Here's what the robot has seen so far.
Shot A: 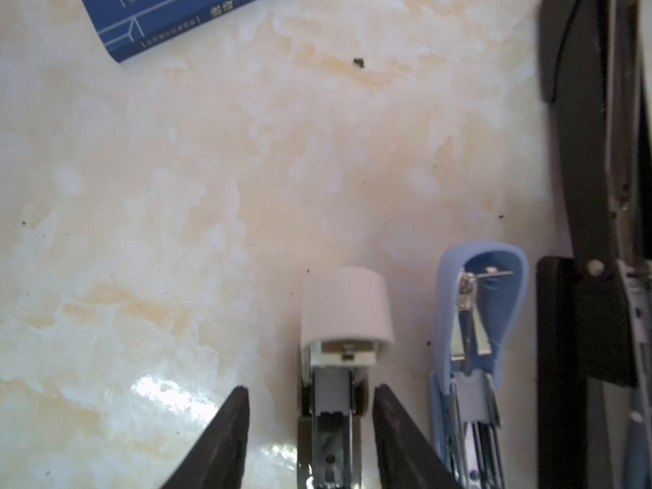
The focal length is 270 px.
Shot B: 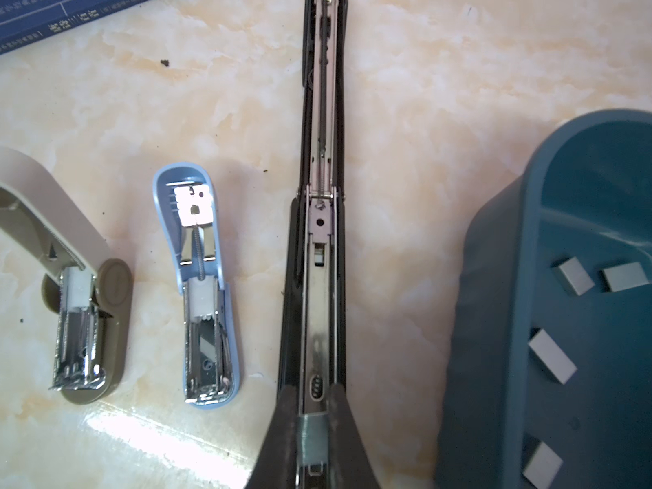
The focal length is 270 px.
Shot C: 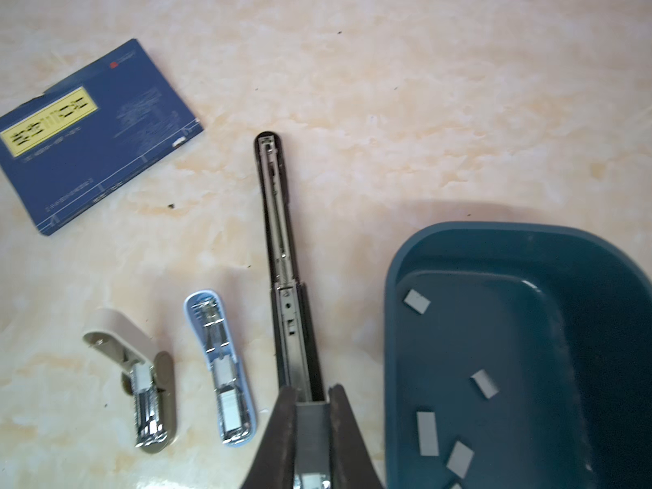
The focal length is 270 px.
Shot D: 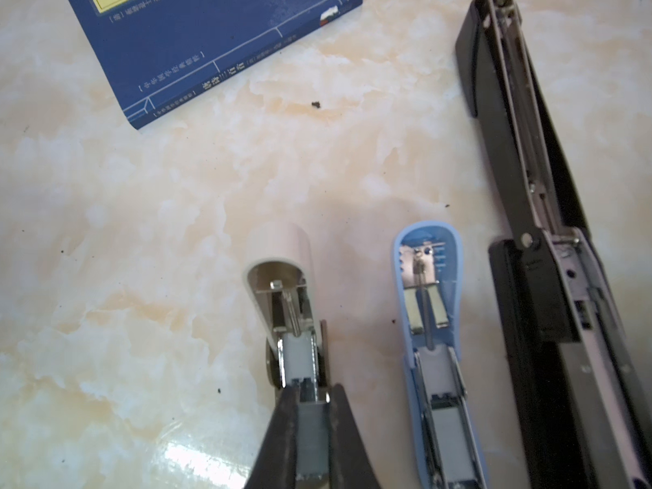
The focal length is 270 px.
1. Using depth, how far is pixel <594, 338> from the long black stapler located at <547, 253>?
3.3 cm
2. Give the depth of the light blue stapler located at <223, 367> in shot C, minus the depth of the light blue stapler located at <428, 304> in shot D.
8.1 cm
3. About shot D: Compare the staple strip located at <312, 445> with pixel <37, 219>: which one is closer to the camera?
The staple strip located at <312, 445>
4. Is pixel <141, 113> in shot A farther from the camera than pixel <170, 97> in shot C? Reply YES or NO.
NO
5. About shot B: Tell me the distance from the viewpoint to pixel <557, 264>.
17.0 cm
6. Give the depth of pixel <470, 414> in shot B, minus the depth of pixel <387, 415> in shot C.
-4.1 cm
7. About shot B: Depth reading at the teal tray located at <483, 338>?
11.9 cm
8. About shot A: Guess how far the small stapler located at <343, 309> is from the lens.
6.0 cm
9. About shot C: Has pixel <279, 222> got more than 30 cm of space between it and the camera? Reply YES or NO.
NO
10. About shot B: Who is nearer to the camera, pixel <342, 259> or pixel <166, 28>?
Pixel <342, 259>
